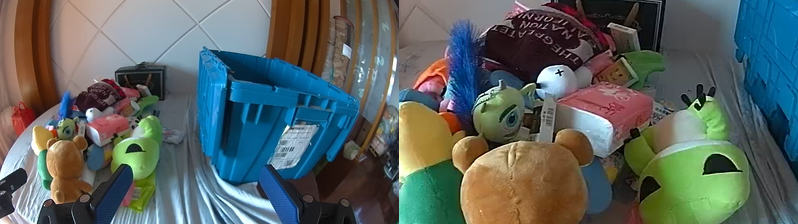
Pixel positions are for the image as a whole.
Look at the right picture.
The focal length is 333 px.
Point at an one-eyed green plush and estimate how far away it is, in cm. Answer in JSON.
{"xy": [501, 113], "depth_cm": 36.8}
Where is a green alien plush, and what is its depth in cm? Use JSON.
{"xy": [692, 181], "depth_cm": 32.1}
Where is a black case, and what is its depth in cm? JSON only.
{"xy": [608, 3], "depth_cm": 69.6}
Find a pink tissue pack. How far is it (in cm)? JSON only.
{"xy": [606, 111], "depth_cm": 38.7}
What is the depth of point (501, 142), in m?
0.385
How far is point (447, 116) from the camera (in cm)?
39.7
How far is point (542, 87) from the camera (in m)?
0.435
